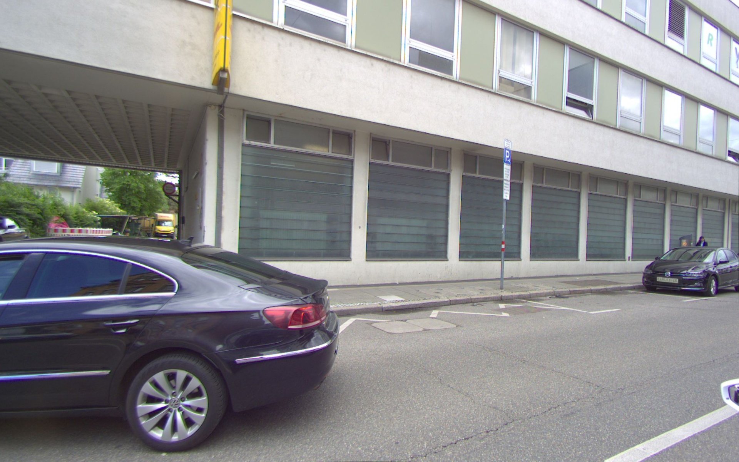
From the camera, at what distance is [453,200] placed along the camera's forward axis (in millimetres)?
12025

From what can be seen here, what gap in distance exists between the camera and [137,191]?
40.3 metres

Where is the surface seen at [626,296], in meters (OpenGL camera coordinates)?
(6.75, -1.60, -10.05)

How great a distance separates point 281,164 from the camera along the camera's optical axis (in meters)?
9.29

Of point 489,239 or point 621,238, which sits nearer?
point 489,239

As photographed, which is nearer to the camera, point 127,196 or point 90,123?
point 90,123

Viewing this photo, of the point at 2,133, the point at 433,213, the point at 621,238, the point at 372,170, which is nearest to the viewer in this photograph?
the point at 372,170

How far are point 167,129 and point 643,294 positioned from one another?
14.5 m

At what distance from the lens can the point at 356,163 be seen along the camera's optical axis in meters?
10.3

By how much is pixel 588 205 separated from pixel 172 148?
54.7 feet

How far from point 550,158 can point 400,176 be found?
5.87 meters

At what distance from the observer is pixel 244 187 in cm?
905

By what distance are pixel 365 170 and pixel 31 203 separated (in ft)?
75.9

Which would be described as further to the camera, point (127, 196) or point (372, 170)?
point (127, 196)

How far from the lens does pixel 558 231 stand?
1482 cm

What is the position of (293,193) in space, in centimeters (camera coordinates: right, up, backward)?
(-199, 98, -955)

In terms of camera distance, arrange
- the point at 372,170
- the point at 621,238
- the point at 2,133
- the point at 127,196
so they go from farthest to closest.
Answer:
1. the point at 127,196
2. the point at 621,238
3. the point at 2,133
4. the point at 372,170

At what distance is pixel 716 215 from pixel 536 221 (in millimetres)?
15661

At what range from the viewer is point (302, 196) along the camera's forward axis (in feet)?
31.8

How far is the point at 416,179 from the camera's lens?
449 inches

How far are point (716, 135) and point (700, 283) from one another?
13.3 meters

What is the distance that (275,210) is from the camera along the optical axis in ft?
31.2

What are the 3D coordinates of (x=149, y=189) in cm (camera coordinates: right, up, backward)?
(-2507, 473, -4272)
